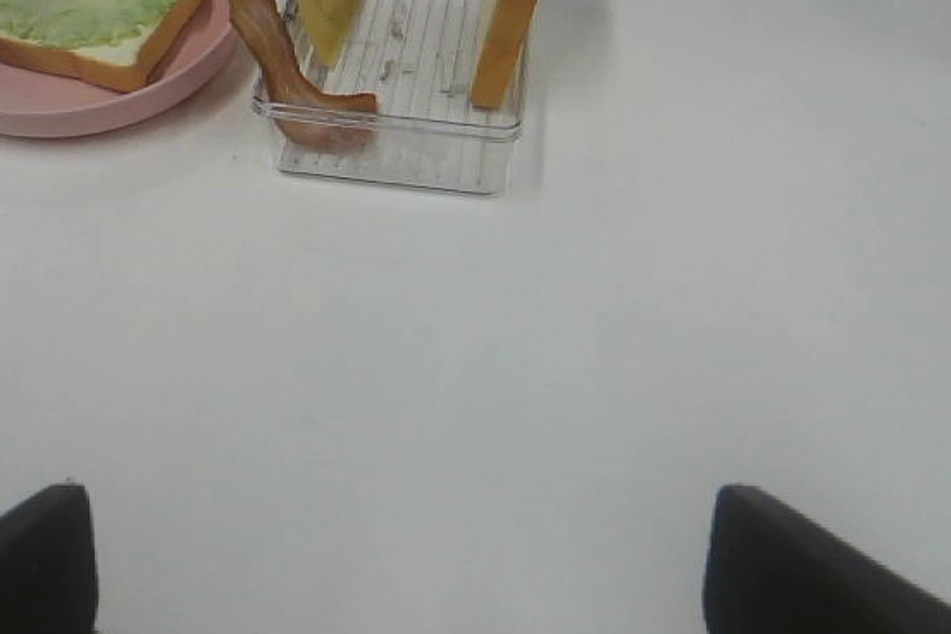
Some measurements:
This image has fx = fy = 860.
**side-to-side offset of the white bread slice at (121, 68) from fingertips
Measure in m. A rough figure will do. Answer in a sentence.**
The lateral move that lines the hand up with the white bread slice at (121, 68) is 0.14 metres left.

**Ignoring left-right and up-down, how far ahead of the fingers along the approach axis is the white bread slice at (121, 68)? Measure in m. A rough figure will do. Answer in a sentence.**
Moving straight along its axis, the tool tip reaches the level of the white bread slice at (121, 68) after 0.38 metres.

